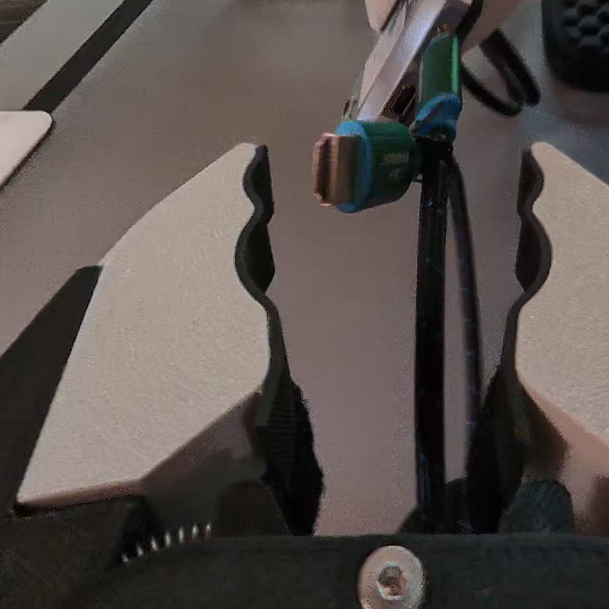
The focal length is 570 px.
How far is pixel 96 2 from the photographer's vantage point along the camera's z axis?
2.165ft

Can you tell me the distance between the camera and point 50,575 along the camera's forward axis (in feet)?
0.21

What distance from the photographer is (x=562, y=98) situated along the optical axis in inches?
12.51

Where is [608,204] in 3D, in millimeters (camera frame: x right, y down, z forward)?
(55, -18, 94)

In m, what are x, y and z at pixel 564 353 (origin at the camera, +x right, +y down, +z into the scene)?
(0.035, 0.006, 0.073)

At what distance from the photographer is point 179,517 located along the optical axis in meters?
0.07

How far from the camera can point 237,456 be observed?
75mm

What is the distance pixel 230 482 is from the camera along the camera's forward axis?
0.252ft

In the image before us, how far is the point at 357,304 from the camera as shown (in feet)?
1.02

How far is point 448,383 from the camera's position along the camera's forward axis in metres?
0.27

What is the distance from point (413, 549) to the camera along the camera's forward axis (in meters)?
0.06
